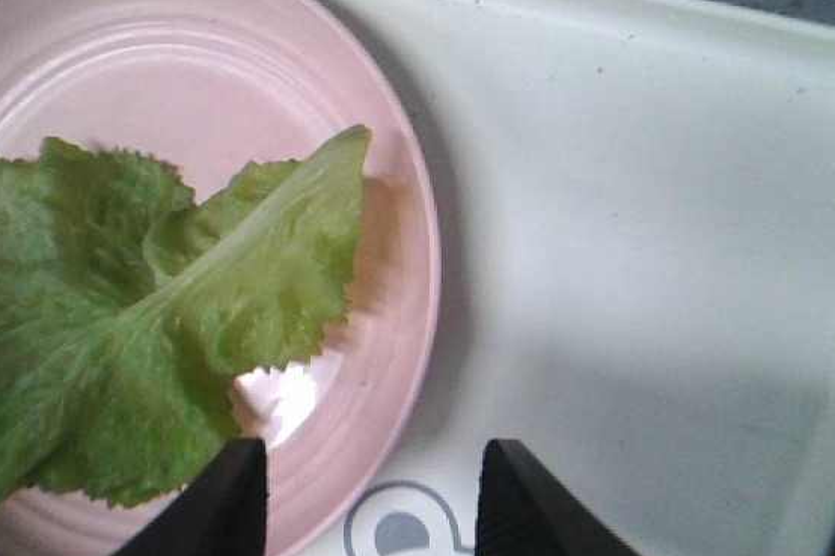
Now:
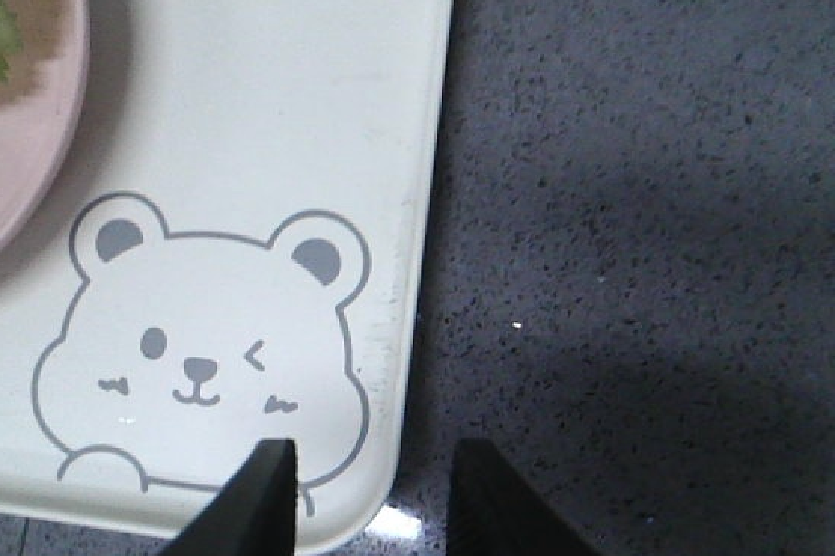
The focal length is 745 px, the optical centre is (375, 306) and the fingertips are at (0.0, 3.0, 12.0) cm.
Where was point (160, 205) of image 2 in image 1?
[455, 510]
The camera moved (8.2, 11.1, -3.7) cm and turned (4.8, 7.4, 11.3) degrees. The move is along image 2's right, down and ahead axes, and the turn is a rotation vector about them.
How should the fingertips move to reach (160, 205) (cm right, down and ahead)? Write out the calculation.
In image 1: (455, 510)
Lens distortion: small
Without the rotation = (455, 510) rotated by (-4.8, -7.4, -11.3) degrees = (405, 566)
Parallax in y = 566 - 205 = 361 px
Pixels from centre = 566 - 306 = 260 px
Depth = (focal length * move down - pixels from centre * move ahead) / parallax = (745 * 11.1 - 260 * (-3.7)) / 361 = (8269.5 - (-962)) / 361 = 9231.5 / 361 = 25.6 cm
Right of the camera = (x - centre x) * depth / focal length = (160 - 375) * 25.6 / 745 = -7.4 cm
Down from the camera = (y - centre y) * depth / focal length = (205 - 306) * 25.6 / 745 = -3.5 cm
Offset = (right, down, depth) - fingertips = (-7.4, -3.5, 25.6) - (0.0, 3.0, 12.0) = (-7.4, -6.5, 13.6) cm
Between the fingers? no
